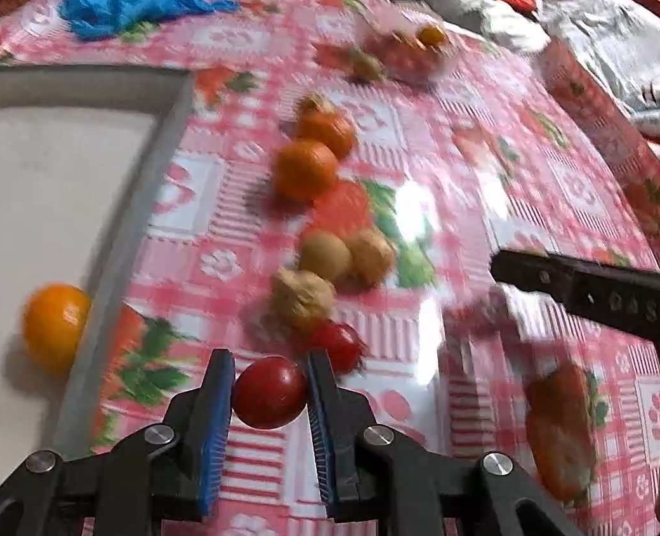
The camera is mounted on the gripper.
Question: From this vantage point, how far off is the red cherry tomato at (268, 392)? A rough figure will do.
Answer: 11 centimeters

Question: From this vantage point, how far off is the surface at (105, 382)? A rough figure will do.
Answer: 14 centimeters

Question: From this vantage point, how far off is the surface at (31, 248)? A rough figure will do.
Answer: 16 centimeters

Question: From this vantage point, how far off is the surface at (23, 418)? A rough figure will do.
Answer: 11 centimeters

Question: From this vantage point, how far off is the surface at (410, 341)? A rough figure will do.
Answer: 19 centimeters

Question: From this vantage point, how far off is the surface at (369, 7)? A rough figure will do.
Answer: 54 centimeters

